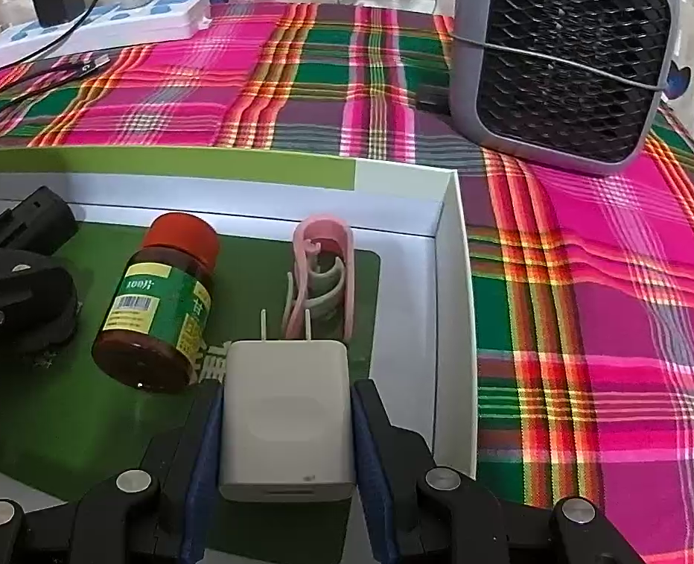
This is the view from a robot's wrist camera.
Estimate the distance from the camera to the white power strip at [96, 28]. I need it in centimeters.

approx. 31.9 centimeters

how far is the white plug adapter at [286, 419] from the red cap at [184, 239] in real life
I need it in centimeters.

approx. 7.0 centimeters

What is the depth value of the spot at pixel [325, 357] (centimeters)?

approx. 11.7 centimeters

Which is nearest the camera out of the grey fan heater at [561, 47] and the spot at pixel [125, 334]?

the spot at pixel [125, 334]

I'm trying to tell which is farther from the camera, the white plug adapter at [286, 419] or the red cap at [184, 239].

the red cap

From the camera, how far is the pink clip at [323, 270] (centimeters)?

approx. 15.9 centimeters

What's the distance from my viewpoint to the spot at pixel [85, 477] (centimeters)?

approx. 11.4 centimeters

Relative to the camera, is the spot at pixel [56, 508] nearer than the spot at pixel [220, 396]? (Y/N)

Y

